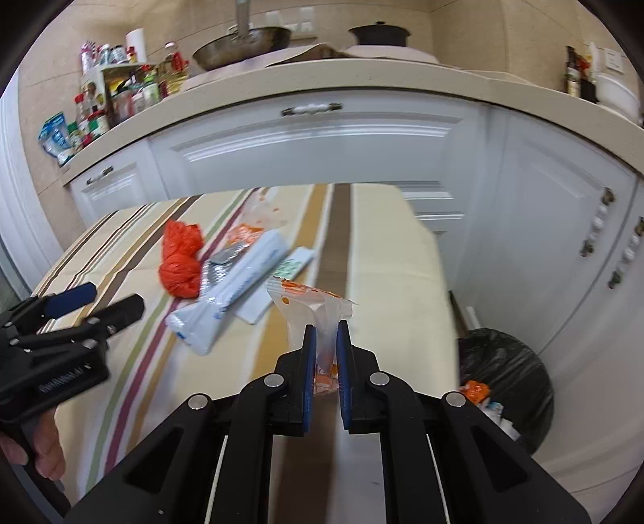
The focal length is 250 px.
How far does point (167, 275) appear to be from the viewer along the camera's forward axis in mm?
197

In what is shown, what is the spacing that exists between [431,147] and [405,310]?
0.470 m

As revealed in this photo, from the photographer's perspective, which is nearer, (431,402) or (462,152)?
(431,402)

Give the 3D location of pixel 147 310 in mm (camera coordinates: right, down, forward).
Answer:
(-187, 41, 209)

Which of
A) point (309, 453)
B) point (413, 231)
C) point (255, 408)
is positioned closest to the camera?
point (255, 408)

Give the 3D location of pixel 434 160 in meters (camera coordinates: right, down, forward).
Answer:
(0.259, -0.262, 0.506)

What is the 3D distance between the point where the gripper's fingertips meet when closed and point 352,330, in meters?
0.053

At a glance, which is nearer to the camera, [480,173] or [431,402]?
[431,402]

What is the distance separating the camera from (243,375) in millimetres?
156

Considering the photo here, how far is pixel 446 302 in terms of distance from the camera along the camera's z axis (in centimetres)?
19.7

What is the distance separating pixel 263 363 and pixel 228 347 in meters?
0.034

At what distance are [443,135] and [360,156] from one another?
8.24 inches

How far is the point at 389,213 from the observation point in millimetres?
304

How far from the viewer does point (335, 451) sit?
0.373 feet

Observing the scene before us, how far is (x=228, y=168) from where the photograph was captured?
0.500 metres

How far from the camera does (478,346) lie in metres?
0.409

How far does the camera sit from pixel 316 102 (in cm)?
41.3

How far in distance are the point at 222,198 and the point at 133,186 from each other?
1.141ft

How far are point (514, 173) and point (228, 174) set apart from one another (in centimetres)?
65.3

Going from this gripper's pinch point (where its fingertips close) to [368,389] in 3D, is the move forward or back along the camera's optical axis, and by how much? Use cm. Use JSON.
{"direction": "back", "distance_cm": 5.6}

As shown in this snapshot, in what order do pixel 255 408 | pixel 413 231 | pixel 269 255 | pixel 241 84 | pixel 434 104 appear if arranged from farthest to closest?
pixel 434 104, pixel 241 84, pixel 413 231, pixel 269 255, pixel 255 408

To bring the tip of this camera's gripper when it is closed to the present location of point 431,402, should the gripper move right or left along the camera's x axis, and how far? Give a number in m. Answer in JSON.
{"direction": "right", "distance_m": 0.034}

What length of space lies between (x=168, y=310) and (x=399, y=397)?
228 millimetres

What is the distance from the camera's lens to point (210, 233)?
1.020 ft

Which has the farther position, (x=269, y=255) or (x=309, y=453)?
(x=269, y=255)

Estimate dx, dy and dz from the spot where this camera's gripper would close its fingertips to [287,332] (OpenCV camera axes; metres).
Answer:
(-0.030, 0.010, 0.053)

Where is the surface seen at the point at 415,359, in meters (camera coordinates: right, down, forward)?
(0.062, 0.060, 0.154)
